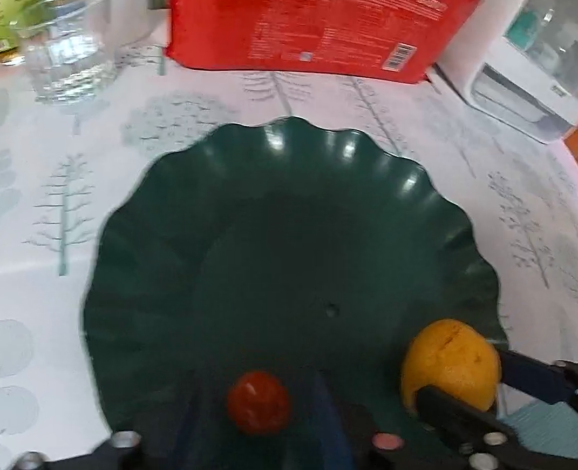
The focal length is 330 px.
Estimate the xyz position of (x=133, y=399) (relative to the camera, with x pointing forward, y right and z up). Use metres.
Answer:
(0.117, -0.066, -0.068)

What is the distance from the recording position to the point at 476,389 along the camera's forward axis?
0.410 feet

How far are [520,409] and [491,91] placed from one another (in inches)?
14.55

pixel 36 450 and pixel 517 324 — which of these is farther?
pixel 517 324

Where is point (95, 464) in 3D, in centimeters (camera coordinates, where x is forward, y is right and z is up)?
(5.1, -4.2, -4.9)

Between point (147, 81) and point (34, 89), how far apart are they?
103 millimetres

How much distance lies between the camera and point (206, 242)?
176 mm

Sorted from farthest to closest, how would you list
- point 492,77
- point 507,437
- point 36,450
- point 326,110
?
point 492,77 → point 326,110 → point 36,450 → point 507,437

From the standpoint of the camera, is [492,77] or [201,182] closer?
[201,182]

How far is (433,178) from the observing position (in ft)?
0.873

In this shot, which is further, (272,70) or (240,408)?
(272,70)

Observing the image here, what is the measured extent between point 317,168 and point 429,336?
0.122 metres

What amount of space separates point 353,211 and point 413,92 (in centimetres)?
22.4

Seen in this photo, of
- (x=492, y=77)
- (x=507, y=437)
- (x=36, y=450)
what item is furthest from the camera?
(x=492, y=77)

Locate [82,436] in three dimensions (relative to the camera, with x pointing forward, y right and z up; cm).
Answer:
(11.6, -10.0, -9.5)

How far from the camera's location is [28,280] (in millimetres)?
146

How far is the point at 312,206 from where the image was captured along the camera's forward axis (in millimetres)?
205

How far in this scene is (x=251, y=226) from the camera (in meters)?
0.188

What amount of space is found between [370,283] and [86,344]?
0.504 ft

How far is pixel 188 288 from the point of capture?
161 millimetres

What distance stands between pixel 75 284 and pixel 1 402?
0.266 feet

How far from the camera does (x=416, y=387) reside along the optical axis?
14.0cm

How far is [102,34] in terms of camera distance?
210mm
